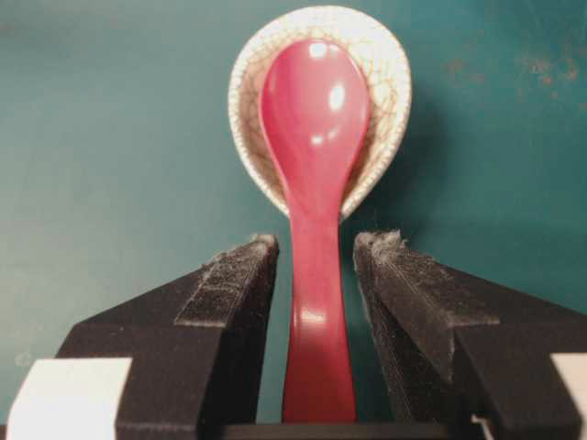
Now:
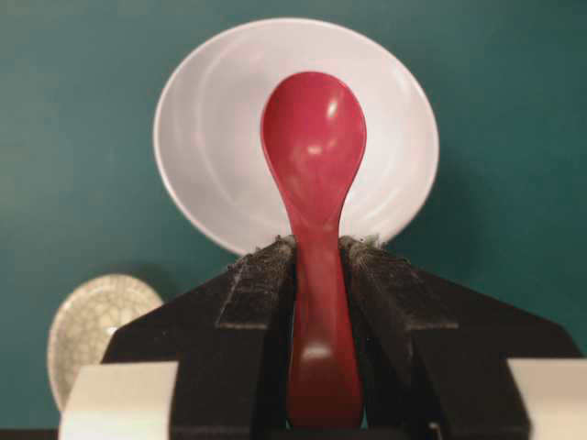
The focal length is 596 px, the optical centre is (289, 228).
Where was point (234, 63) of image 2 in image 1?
out of view
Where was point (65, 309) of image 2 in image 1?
[250, 47]
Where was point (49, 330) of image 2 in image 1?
[222, 112]
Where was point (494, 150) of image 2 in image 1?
out of view
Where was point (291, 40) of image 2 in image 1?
out of view
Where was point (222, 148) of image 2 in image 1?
out of view
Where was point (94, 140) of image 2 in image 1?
out of view
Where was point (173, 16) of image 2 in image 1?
out of view
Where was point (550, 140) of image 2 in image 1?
out of view
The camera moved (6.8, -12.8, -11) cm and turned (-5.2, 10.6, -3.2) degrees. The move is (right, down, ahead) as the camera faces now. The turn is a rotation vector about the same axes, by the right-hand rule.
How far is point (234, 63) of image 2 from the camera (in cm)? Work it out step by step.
Same point in image 1: out of view, so can't triangulate
Depth by eye ≈ 35.4 cm
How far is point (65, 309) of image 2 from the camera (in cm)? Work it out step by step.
Same point in image 1: (250, 47)
Lens distortion: small
Without the rotation = (250, 47) rotated by (5.2, -10.6, 3.2) degrees = (146, -26)
Shift in y = -26 - 309 = -335 px
Pixels from centre = -26 - 228 = -254 px
Depth = (focal length × move down - pixels from centre × move ahead) / shift = (596 × (-12.8) - (-254) × (-11)) / (-335) = (-7628.8 - 2794) / (-335) = -10422.8 / (-335) = 31.1 cm
